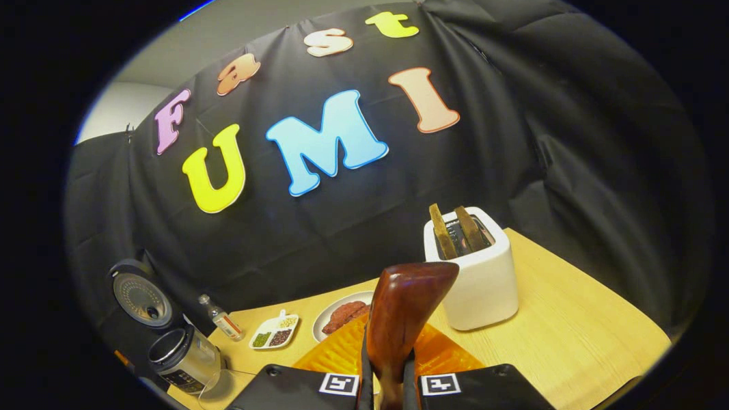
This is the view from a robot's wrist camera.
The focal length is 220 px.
1. The wooden spoon seen at (400, 320) is how far from the camera?
Options: 6.9 cm | 4.7 cm | 14.4 cm | 10.0 cm
6.9 cm
2. Looking from the camera, how much further away is the spot at pixel (238, 255) than the spot at pixel (548, 173)?
Options: 15.7 cm | 7.5 cm | 3.6 cm | 32.7 cm
15.7 cm
3. distance from the small bottle seen at (221, 318) to the spot at pixel (238, 255)?
Options: 9.9 cm | 16.8 cm | 28.4 cm | 47.9 cm
28.4 cm
4. In terms of distance to the camera, which is greater: the white chopstick holder seen at (472, 269) or the small bottle seen at (221, 318)?
Options: the small bottle | the white chopstick holder
the small bottle
5. Estimate the camera's range to the spot at pixel (393, 77).
Options: 142.2 cm | 29.4 cm | 64.7 cm
64.7 cm
6. The spot at pixel (398, 238) is how far from the camera?
Options: 69.0 cm | 124.6 cm
69.0 cm
